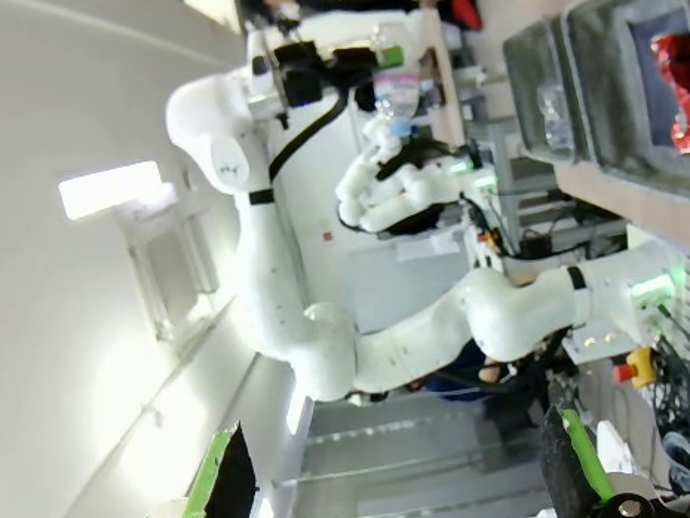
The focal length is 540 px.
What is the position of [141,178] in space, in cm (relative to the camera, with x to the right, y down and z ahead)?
(-131.2, -52.4, 332.1)

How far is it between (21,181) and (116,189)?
872 millimetres

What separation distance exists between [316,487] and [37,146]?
331.6 centimetres

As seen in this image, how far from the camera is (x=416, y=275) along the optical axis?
5.873 meters

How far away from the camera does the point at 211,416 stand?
3364 millimetres

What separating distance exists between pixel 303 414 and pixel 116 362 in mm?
2805

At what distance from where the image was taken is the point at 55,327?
7.024ft

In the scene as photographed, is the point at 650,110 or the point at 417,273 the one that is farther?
the point at 417,273

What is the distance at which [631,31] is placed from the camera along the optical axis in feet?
1.840

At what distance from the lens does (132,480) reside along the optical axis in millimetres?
2314

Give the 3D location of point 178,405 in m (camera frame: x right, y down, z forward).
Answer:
(-0.980, 0.846, 2.997)

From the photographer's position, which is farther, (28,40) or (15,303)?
(28,40)

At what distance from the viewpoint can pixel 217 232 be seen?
14.662ft

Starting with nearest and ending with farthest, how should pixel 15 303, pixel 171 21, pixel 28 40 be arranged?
pixel 15 303
pixel 28 40
pixel 171 21

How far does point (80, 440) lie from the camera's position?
206.4 cm

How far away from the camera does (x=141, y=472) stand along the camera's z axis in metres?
2.401

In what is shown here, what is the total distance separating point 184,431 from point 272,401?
5.140 feet

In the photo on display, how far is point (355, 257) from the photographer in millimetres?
6002

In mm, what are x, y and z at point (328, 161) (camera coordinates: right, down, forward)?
(-183, -1066, 5853)

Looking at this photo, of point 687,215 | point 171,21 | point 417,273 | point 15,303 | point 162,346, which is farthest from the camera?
point 417,273

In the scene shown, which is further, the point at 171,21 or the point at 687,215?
the point at 171,21

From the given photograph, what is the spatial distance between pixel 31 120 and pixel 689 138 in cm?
267.7

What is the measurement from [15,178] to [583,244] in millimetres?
2691
